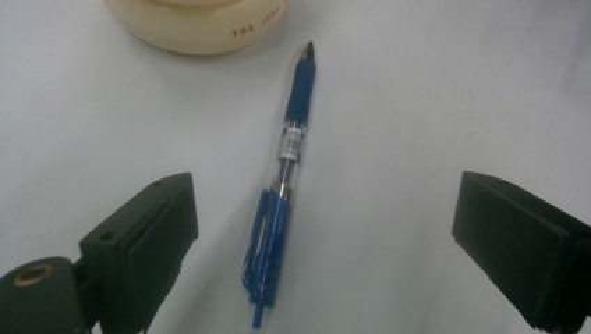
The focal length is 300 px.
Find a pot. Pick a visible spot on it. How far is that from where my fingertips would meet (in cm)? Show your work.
Where the fingertips would meet: at (321, 187), depth ≈ 11.4 cm
Pot: at (202, 24), depth ≈ 14.2 cm
Forward = object depth − fingertip depth = 14.2 − 11.4 = 2.8 cm
Right of the fingertips ≈ -5.3 cm
Down from the fingertips ≈ -7.5 cm
Straight-line distance = √(forward² + right² + down²) = √(2.8² + (-5.3)² + (-7.5)²) = 9.6 cm
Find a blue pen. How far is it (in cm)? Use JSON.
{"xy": [282, 188], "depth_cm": 14.3}
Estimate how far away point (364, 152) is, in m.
0.164
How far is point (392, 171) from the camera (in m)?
0.163
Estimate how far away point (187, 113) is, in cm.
15.6
